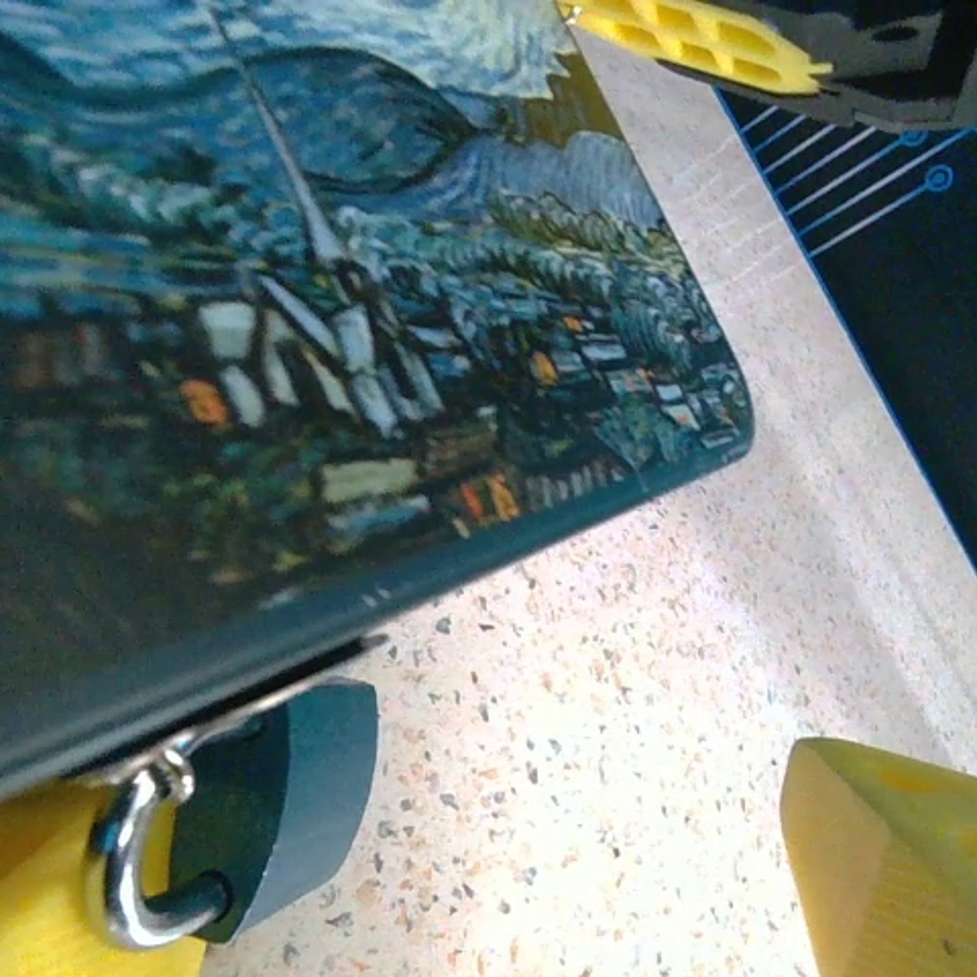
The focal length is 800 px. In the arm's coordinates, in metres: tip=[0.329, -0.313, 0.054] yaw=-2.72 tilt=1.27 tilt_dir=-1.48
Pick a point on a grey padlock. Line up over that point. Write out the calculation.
Grey padlock: at (267, 825)
Going straight down, the gripper lands at: (304, 838)
Gap right in the image ≈ -0.022 m
Gap up in the image ≈ -0.007 m
Image right, in the arm's axes = (cos(yaw), sin(yaw)) = (cos(-2.72), sin(-2.72)) = (-0.912, -0.409)
Image up, in the arm's axes = (-sin(yaw), cos(yaw)) = (0.409, -0.912)
Move = gap right · image right + gap up · image up = -0.022 · (-0.912, -0.409) + (-0.007) · (0.409, -0.912) = (0.017, 0.015) m
Goal = tip + move = (0.329, -0.313) + (0.017, 0.015) = (0.346, -0.298) m
Length of the move = √(0.017² + 0.015²) = 0.023 m
Lined up before moving (within 0.02 m)? 0.023 ≥ 0.02, so no
